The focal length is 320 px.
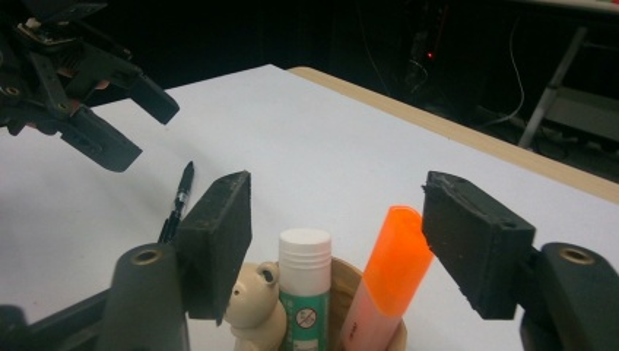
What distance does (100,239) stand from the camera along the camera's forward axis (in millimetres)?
271

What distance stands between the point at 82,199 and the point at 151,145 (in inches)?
4.17

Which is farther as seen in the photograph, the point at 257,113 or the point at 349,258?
the point at 257,113

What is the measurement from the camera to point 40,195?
312 millimetres

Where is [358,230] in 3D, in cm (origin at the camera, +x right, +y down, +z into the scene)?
(4.5, 5.1, 29.1)

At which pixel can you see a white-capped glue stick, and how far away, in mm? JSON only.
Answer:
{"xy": [305, 285], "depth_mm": 145}

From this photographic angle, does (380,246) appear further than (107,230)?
No

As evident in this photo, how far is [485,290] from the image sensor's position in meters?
0.068

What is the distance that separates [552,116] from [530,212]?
4.105 ft

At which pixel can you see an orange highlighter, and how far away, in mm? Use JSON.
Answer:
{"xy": [389, 274], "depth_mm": 124}

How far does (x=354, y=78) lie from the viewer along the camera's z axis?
150.1 centimetres

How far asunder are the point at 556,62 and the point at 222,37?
1.329 metres

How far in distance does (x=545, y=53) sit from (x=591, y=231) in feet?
4.211

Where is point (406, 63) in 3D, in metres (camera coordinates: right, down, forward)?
(0.529, -0.601, 1.711)

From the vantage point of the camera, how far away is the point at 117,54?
264mm

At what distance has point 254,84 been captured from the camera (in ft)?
1.847

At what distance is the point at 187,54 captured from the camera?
1208 mm

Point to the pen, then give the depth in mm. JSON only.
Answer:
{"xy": [178, 202], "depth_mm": 300}

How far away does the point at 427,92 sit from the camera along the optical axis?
5.867ft

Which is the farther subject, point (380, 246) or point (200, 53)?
point (200, 53)
